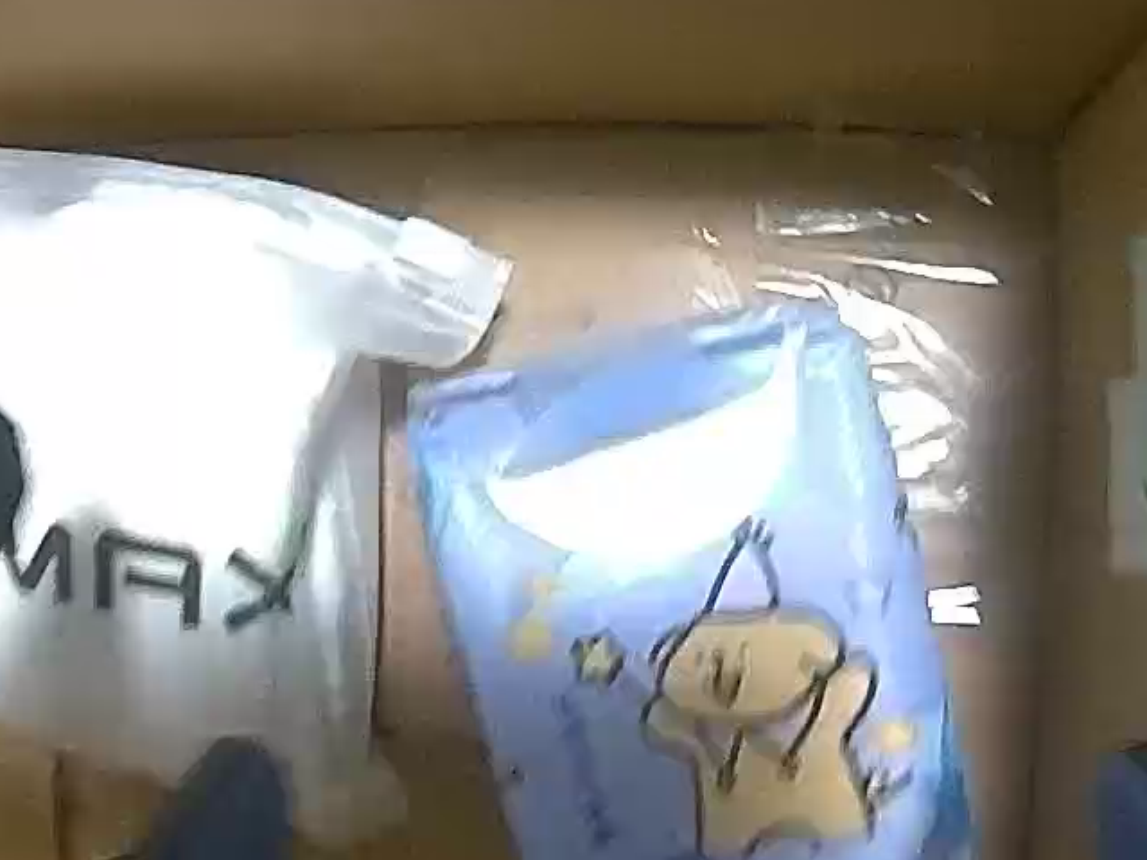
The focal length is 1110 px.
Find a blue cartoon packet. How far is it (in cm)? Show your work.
Pixel: (679, 571)
Opposite edges: (477, 707), (926, 592)
Apparent size = sqrt((926 - 477)^2 + (707 - 592)^2) = 463 px
Real size: about 6.9 cm
Distance = focal length * real size / apparent size = 1110 * 6.9 / 463 = 16.5 cm
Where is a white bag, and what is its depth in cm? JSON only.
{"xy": [171, 336], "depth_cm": 15.7}
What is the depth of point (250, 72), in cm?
17.5
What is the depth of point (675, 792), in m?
0.160
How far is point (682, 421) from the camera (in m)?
0.166
